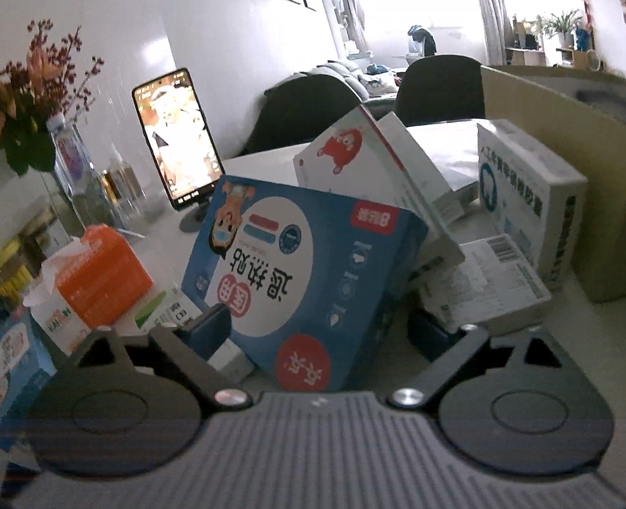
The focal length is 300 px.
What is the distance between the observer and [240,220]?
8.09 inches

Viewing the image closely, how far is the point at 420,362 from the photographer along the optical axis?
15.6 cm

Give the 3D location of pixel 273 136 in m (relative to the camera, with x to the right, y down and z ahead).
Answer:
(-0.154, -0.447, 1.084)

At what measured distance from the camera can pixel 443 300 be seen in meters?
0.159

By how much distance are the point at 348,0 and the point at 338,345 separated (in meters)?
4.742

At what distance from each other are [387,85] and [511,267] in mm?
2924

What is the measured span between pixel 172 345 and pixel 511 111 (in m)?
0.322

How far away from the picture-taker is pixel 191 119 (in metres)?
0.308

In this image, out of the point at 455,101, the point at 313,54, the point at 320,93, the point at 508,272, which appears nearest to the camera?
the point at 508,272

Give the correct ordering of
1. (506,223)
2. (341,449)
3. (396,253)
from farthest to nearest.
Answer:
1. (506,223)
2. (396,253)
3. (341,449)

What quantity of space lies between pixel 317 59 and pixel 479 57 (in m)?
2.917

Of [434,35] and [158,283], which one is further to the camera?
[434,35]

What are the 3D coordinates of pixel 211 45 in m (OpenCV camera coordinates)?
(-0.379, -0.754, 0.861)

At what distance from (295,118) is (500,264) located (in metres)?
1.047

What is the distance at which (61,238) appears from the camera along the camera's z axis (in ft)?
1.186

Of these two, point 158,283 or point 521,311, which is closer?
point 521,311

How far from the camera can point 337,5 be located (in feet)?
9.861

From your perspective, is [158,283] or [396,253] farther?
[158,283]

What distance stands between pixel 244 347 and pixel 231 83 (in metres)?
1.128

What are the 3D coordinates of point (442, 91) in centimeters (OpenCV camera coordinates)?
(44.5, -55.5, 85.6)

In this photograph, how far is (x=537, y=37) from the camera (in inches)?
90.25

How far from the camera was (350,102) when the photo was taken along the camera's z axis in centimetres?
99.1

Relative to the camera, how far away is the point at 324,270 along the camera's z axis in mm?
149
